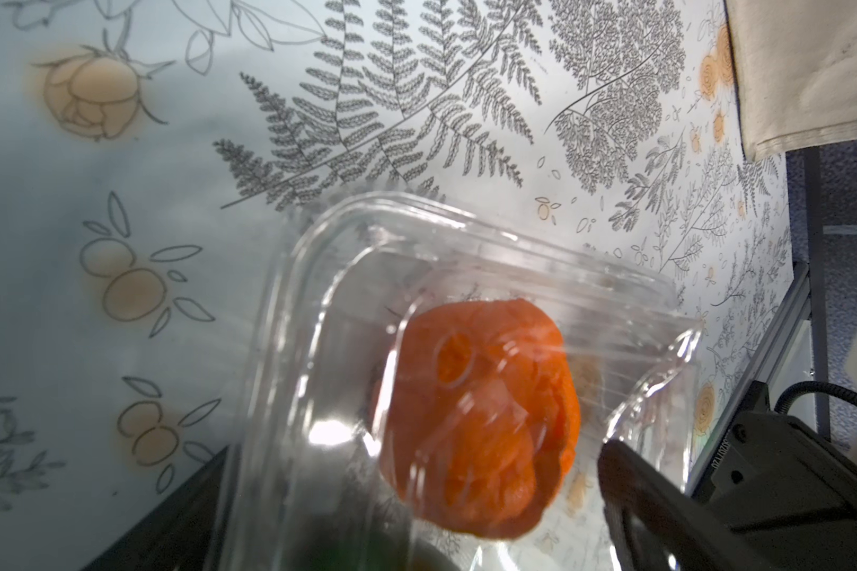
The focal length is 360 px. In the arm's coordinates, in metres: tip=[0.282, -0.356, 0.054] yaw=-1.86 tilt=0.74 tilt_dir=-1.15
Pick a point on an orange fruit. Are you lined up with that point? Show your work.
Orange fruit: at (483, 423)
Going straight down, the gripper lands at: (419, 457)
Error right in the image ≈ 0.010 m
Error up in the image ≈ 0.010 m
Image right, in the arm's axes = (cos(yaw), sin(yaw)) = (cos(-1.86), sin(-1.86)) = (-0.285, -0.958)
Image up, in the arm's axes = (-sin(yaw), cos(yaw)) = (0.958, -0.285)
Move = error right × image right + error up × image up = 0.010 × (-0.285, -0.958) + 0.010 × (0.958, -0.285) = (0.007, -0.012) m
New position = tip + move = (0.282, -0.356) + (0.007, -0.012) = (0.289, -0.368) m
Distance to move = √(0.007² + (-0.012)²) = 0.014 m
Lined up (within 0.02 m)? 0.014 < 0.02, so yes
